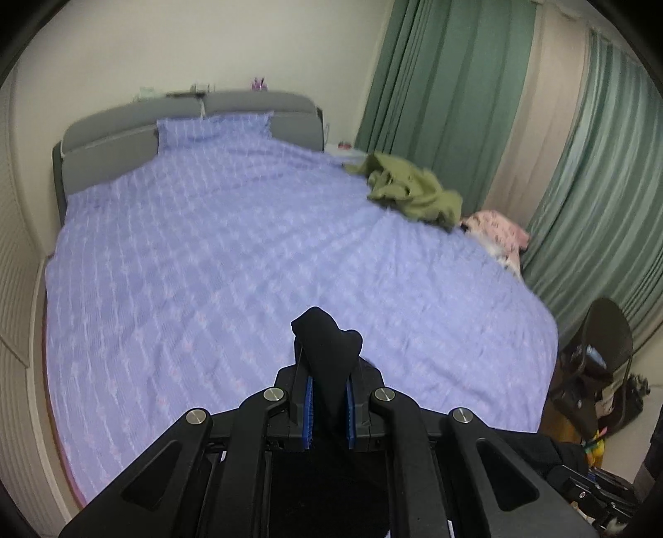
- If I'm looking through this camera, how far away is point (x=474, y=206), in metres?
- 1.704 m.
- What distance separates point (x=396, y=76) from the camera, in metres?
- 1.625 m.
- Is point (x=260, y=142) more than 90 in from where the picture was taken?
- No.
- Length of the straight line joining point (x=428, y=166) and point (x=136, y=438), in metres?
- 2.337 m.
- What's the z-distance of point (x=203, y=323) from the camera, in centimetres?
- 49.9 cm.
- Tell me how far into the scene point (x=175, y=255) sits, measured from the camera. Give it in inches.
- 24.5 in.
